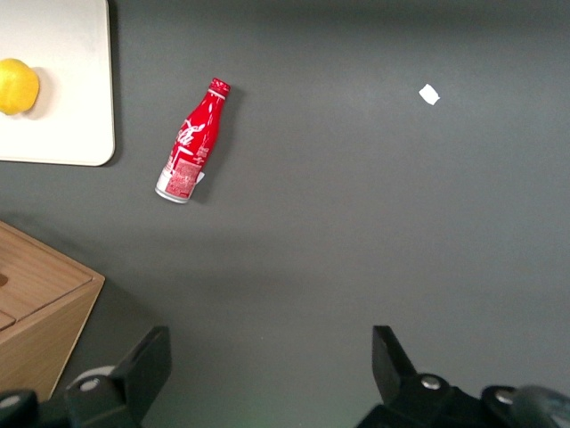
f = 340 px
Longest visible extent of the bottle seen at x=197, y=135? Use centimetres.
Approx. 18.7 centimeters.
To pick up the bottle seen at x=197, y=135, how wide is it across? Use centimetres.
Approx. 5.2 centimeters.
